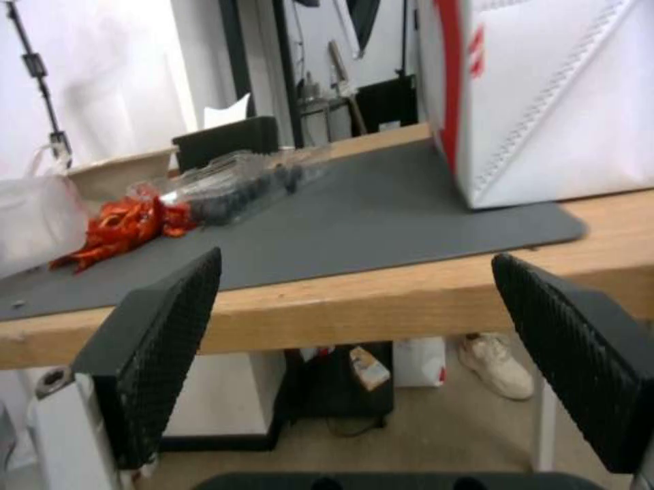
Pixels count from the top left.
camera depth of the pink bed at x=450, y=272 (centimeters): No pink bed visible.
camera-to-surface at x=516, y=130 distance (centimeters): 21.4
mat in view: Y.
camera distance difference the surface at x=486, y=358 vs the surface at x=505, y=175 (centimeters): 95.4
